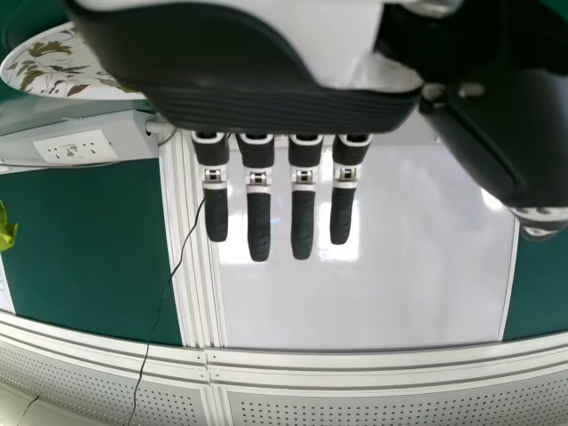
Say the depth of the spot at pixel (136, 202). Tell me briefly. About 67.7 cm from the camera.
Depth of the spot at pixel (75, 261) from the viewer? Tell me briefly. Roughly 72.5 cm from the viewpoint.
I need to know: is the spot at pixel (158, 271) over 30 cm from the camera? yep
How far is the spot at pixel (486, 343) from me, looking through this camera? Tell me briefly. Close to 66.0 cm.
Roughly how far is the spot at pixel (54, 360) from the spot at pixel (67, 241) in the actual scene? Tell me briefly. Just about 40.3 cm.
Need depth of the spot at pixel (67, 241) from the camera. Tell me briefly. It's roughly 71.8 cm from the lens.
